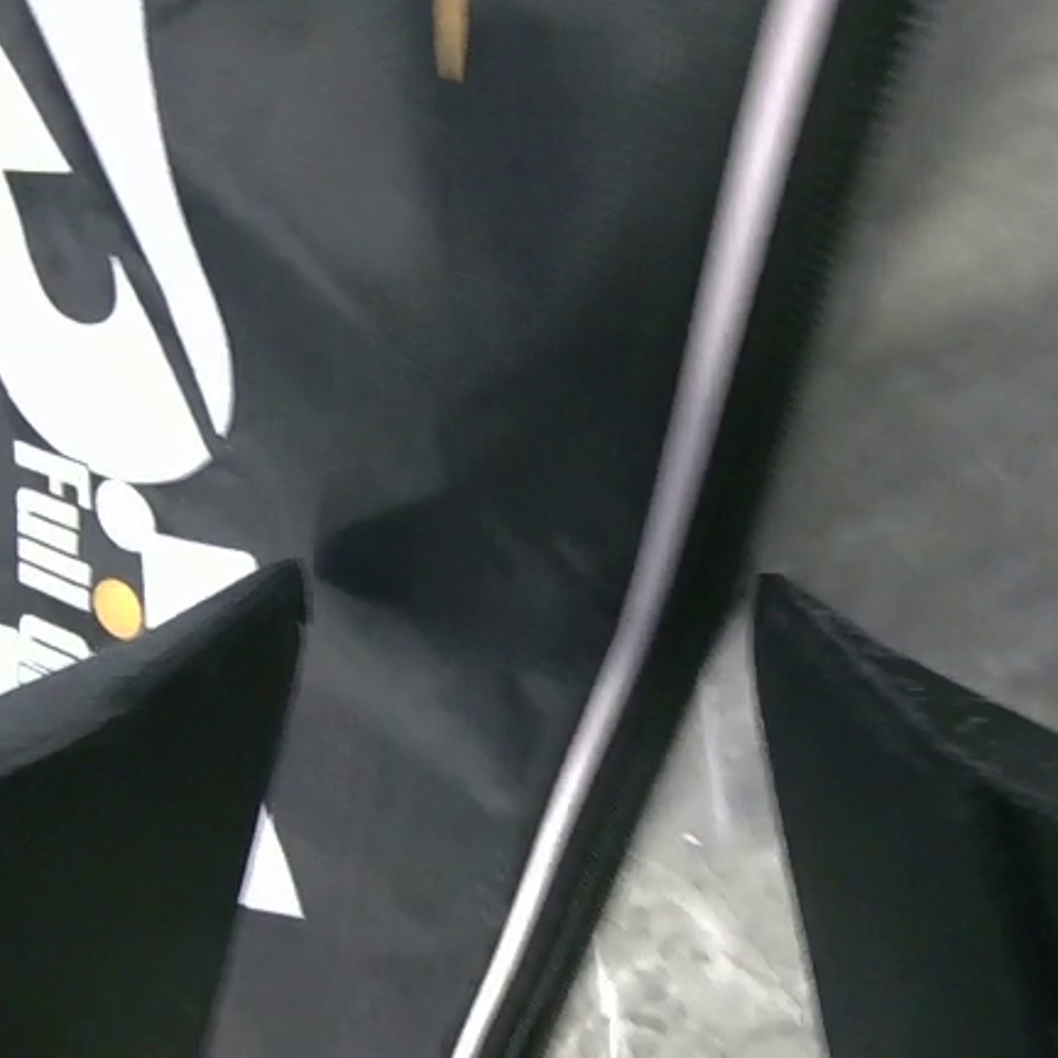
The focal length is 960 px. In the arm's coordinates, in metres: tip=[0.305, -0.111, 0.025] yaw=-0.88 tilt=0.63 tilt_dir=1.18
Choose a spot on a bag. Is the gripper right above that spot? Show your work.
Bag: at (380, 231)
Going straight down, the gripper lands at: (526, 590)
Error right in the picture ≈ -0.019 m
Error up in the picture ≈ 0.054 m
Picture right, in the arm's axes = (cos(yaw), sin(yaw)) = (cos(-0.88), sin(-0.88)) = (0.637, -0.771)
Picture up, in the arm's axes = (-sin(yaw), cos(yaw)) = (0.771, 0.637)
Move = error right × picture right + error up × picture up = -0.019 × (0.637, -0.771) + 0.054 × (0.771, 0.637) = (0.030, 0.049) m
New position = tip + move = (0.305, -0.111) + (0.030, 0.049) = (0.335, -0.062) m
Distance to move = √(0.030² + 0.049²) = 0.057 m
Lined up (within 0.02 m)? 0.057 ≥ 0.02, so no
